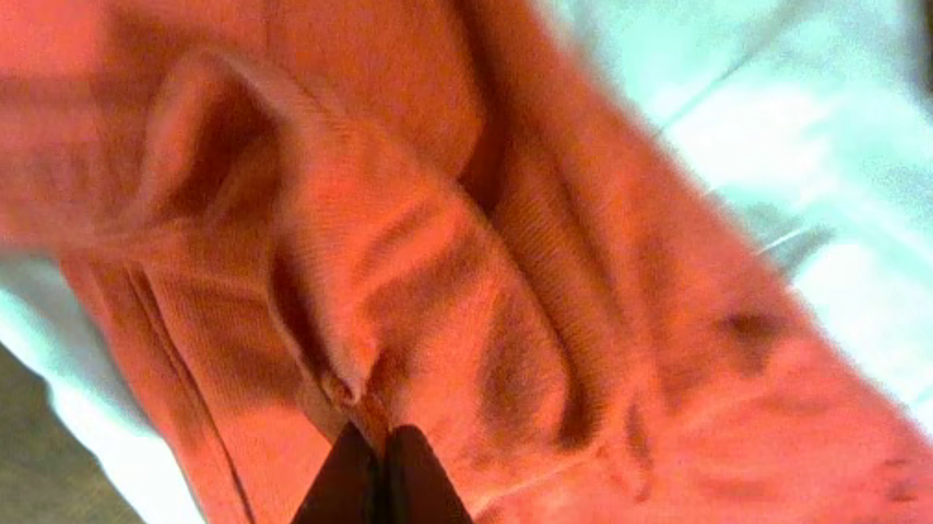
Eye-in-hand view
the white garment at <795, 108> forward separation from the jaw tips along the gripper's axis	64mm
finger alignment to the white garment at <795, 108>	94mm right, then 41mm up
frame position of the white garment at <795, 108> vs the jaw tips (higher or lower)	higher
